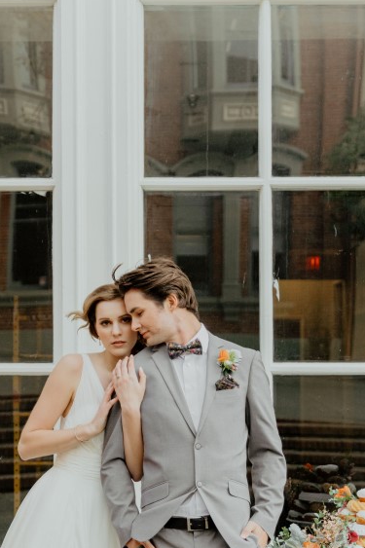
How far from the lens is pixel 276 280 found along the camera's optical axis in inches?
187

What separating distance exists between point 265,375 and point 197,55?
1.69m

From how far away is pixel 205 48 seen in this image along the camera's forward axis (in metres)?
4.80

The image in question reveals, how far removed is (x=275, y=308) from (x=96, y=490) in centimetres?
130

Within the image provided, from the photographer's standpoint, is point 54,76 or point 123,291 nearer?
point 123,291

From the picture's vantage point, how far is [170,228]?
473 cm

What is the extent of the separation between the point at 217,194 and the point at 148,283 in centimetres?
112

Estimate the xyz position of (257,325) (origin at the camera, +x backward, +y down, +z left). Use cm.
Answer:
(-472, 24, -34)

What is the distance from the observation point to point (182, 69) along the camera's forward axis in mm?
4794

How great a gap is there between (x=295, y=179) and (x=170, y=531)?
6.02ft

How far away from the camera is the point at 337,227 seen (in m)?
4.78

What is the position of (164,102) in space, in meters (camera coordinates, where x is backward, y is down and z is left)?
(-4.77, -0.79, 0.09)

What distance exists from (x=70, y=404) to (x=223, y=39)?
190cm

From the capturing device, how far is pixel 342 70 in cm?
483

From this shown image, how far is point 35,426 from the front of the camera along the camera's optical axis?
3936 mm

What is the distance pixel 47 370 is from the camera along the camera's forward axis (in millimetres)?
4657

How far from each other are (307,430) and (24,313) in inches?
55.3

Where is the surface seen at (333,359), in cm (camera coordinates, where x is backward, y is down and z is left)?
(-472, 39, -69)

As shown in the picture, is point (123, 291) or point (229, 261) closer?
point (123, 291)

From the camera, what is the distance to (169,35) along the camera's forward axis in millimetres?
4795
